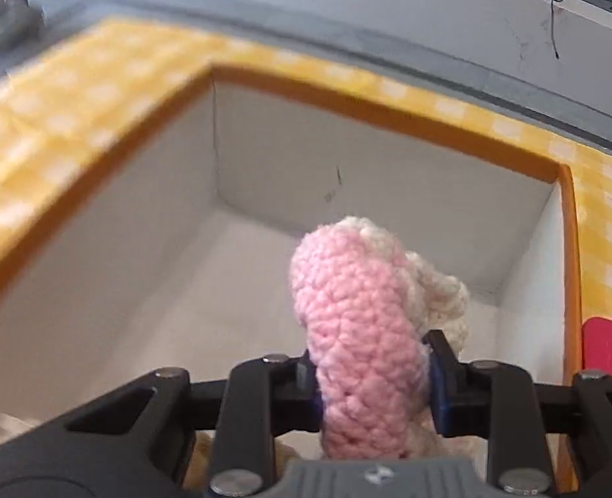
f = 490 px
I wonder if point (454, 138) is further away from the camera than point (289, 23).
no
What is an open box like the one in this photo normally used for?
Holding or storing things
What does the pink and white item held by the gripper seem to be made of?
Crocheted or knitted yarn
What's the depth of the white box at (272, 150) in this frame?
28.4 centimetres
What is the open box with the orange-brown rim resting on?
A yellow and white checked cloth
